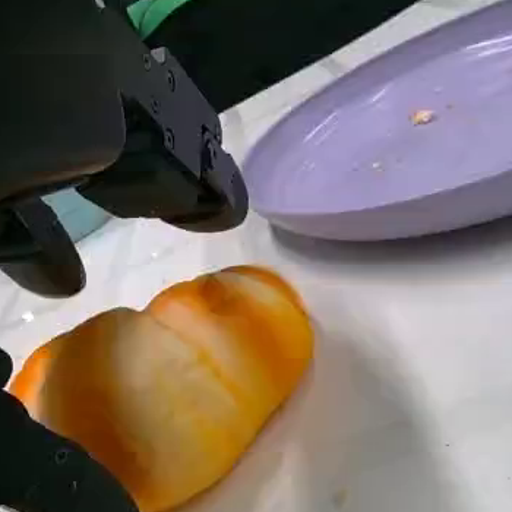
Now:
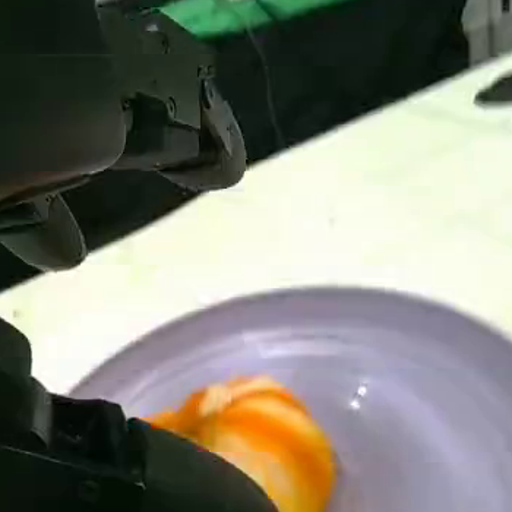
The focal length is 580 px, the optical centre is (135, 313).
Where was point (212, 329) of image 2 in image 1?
[425, 53]
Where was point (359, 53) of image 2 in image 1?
out of view
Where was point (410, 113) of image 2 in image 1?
out of view
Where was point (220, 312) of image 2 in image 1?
[433, 36]
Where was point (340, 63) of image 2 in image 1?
out of view
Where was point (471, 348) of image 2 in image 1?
out of view
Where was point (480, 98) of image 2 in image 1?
out of view
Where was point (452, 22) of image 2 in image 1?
out of view
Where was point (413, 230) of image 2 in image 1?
out of view
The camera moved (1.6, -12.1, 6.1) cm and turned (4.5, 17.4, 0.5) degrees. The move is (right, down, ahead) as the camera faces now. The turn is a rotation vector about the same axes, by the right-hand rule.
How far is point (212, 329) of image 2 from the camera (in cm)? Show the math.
Same point in image 1: (425, 53)
Lens distortion: too large to triangulate
Depth by eye ≈ 28.0 cm
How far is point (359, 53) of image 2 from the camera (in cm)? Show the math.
Same point in image 1: out of view, so can't triangulate
Depth by eye ≈ 70.6 cm
